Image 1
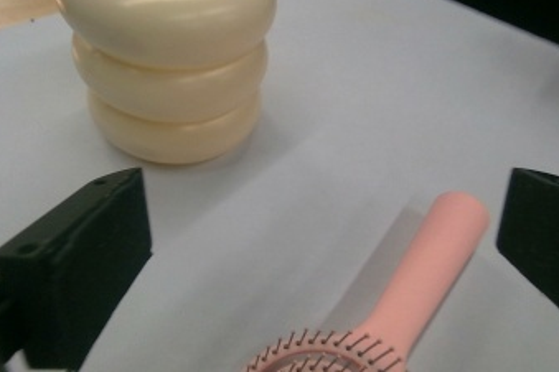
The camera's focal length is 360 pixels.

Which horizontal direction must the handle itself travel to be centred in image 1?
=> Left.
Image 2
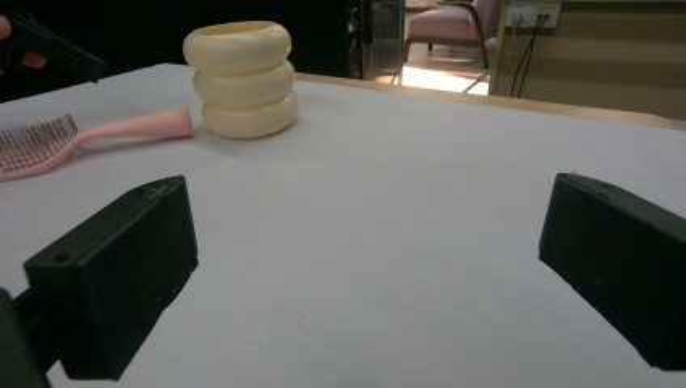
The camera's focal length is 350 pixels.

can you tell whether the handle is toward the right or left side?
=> Left.
